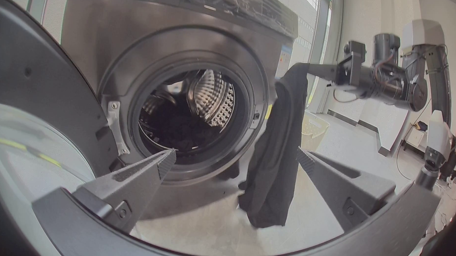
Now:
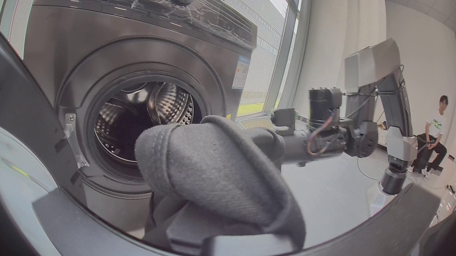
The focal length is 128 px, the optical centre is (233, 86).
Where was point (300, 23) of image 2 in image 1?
[333, 13]
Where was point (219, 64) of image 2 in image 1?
[263, 53]
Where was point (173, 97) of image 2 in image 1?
[211, 89]
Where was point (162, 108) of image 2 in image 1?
[200, 100]
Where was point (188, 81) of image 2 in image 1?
[234, 69]
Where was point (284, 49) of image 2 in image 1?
[318, 41]
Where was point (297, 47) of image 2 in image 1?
[332, 39]
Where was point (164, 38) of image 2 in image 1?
[212, 26]
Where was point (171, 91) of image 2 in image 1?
[208, 82]
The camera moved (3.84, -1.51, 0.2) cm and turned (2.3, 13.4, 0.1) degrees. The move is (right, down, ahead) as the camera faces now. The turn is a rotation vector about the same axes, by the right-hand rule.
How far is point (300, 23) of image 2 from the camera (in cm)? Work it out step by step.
In image 1: (333, 13)
Lens distortion: too large to triangulate
Estimated depth ≈ 197.6 cm
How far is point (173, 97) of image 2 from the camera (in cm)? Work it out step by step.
In image 1: (211, 89)
Lens distortion: small
With the camera's turn undone = (211, 89) rotated by (-2.3, -13.4, -0.1) degrees = (178, 95)
Shift in x = 178 − 173 = 5 px, too small to triangulate
Estimated depth ≈ 60.7 cm
